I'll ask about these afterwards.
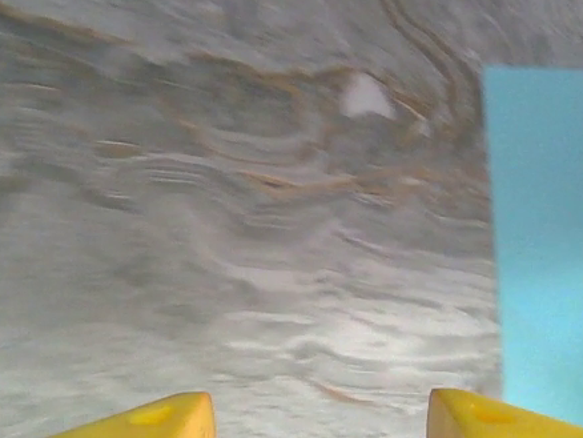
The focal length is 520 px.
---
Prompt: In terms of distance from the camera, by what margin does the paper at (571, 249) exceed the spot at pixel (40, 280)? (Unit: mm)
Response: 75 mm

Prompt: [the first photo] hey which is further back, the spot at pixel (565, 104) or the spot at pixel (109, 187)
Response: the spot at pixel (565, 104)

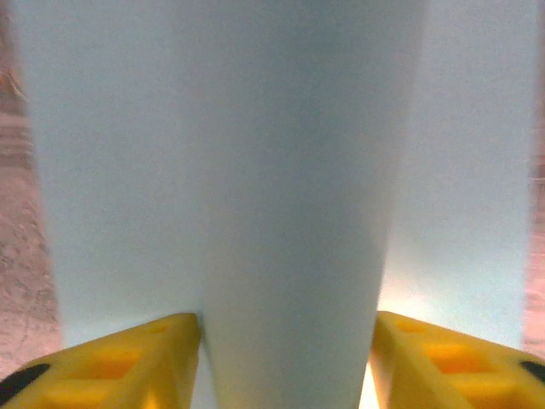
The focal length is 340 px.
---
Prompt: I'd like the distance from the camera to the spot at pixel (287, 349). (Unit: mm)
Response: 109 mm

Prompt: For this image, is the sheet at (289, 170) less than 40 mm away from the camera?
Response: no

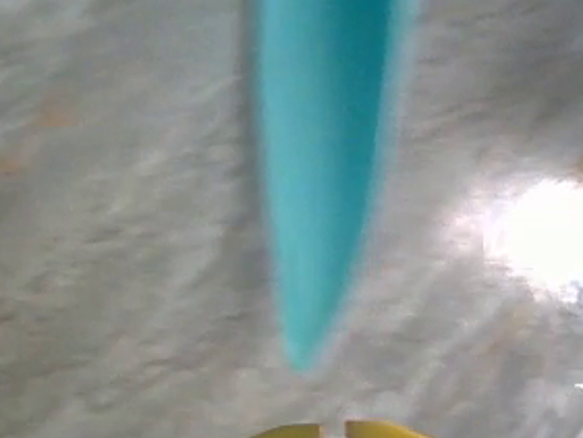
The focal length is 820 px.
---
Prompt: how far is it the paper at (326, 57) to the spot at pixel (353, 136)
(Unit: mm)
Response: 14 mm

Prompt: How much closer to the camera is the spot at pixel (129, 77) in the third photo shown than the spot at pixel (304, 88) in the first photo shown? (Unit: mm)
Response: 97 mm

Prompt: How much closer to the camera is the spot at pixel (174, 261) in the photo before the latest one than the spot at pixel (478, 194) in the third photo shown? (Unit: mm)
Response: 66 mm

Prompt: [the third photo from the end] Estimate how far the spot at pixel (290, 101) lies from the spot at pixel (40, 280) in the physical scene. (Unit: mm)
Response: 102 mm

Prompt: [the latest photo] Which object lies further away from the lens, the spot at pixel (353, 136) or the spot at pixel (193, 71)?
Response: the spot at pixel (353, 136)

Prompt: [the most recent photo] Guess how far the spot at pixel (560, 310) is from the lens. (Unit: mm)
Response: 212 mm

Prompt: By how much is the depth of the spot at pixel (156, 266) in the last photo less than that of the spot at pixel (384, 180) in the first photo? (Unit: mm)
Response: 94 mm

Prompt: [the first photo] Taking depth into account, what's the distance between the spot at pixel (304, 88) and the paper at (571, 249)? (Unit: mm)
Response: 146 mm

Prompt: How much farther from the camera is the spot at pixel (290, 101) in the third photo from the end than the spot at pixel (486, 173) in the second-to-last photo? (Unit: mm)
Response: 97 mm

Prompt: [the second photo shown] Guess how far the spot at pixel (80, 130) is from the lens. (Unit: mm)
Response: 84 mm

